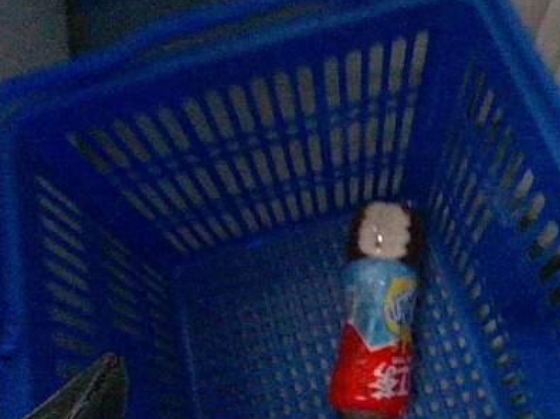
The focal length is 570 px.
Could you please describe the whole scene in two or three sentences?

The view looks down into a blue plastic basket with slotted sides and a perforated base. Inside it is a single bottle with a pale cap and a red and light-blue wrapper. The picture is dim and grainy.

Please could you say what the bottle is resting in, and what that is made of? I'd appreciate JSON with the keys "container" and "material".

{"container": "basket", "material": "plastic"}

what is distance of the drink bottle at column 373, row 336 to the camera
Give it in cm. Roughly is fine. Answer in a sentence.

From the lens, the drink bottle at column 373, row 336 is about 45 centimetres away.

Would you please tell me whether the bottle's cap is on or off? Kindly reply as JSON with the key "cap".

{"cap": "on"}

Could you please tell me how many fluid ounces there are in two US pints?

Two US pints make 32 US fluid ounces.

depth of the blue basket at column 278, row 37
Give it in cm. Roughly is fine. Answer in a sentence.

Seen from the camera, the blue basket at column 278, row 37 lies at a depth of 35 centimetres.

